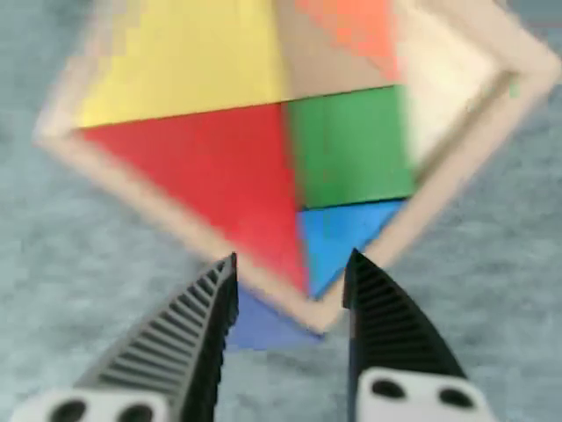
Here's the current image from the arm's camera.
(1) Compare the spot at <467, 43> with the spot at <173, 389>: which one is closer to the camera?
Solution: The spot at <173, 389>.
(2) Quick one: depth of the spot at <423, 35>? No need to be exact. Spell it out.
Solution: Eleven centimetres.
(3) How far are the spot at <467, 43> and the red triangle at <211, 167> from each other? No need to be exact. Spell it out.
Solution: Eight centimetres.
